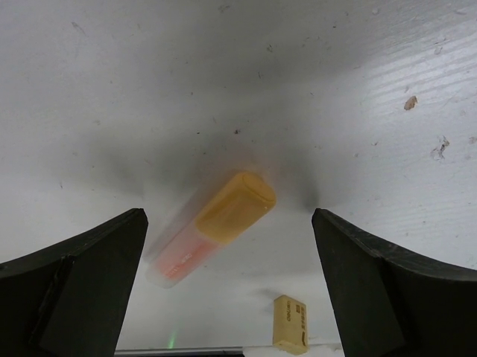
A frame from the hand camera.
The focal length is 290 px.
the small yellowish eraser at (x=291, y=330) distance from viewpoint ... 19 cm
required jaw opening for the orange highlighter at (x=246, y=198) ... 2 cm
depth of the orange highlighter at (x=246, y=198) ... 13 cm
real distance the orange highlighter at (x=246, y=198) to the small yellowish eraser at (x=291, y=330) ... 11 cm
